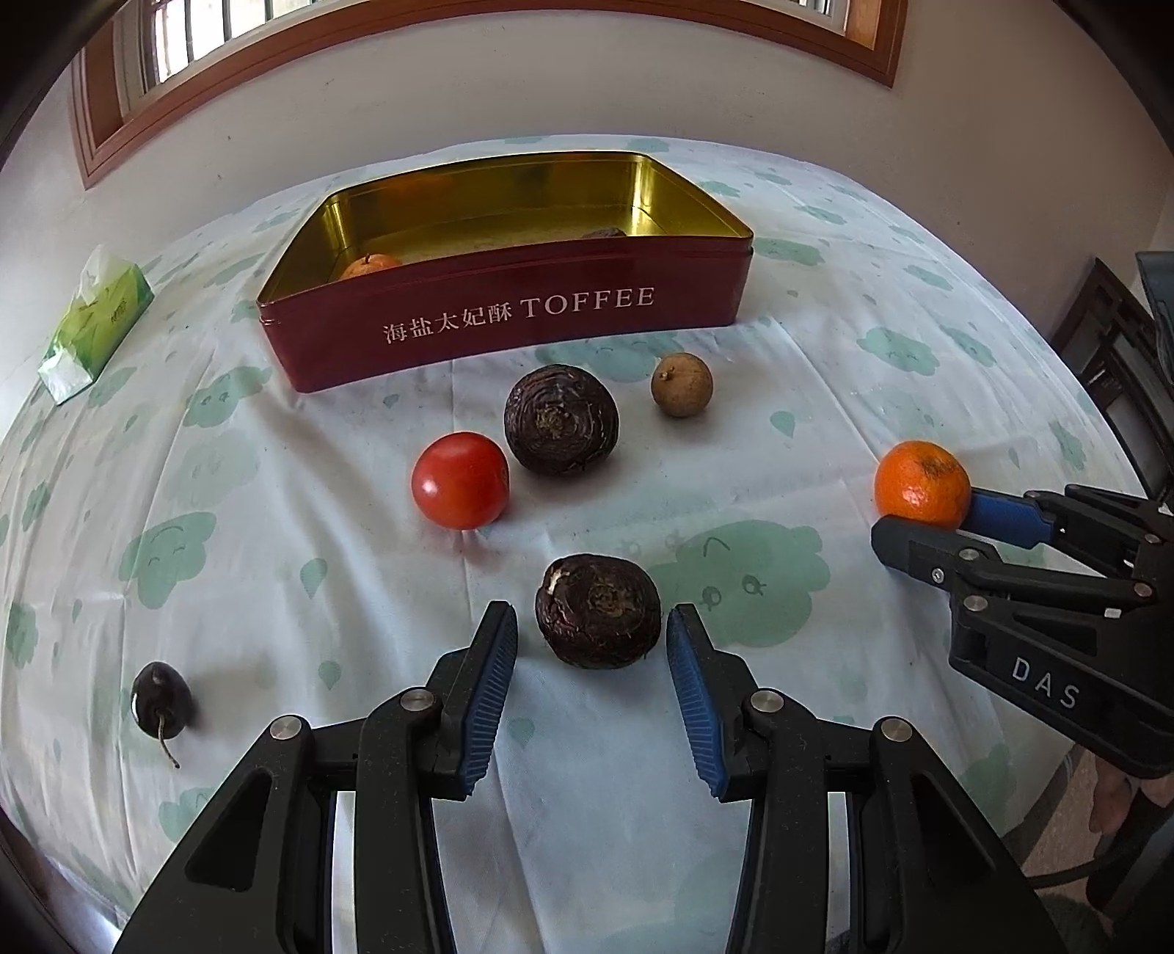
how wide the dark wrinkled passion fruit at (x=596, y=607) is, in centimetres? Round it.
I'd put it at 3 centimetres.
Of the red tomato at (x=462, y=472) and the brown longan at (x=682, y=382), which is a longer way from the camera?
Probably the brown longan.
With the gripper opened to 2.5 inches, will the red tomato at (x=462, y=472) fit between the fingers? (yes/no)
yes
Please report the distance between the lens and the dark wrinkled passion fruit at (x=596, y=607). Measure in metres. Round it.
The depth is 0.11 metres.
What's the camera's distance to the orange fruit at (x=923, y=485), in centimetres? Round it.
I'd say 13 centimetres.
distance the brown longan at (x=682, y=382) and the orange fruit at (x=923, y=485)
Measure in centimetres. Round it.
10 centimetres or so.
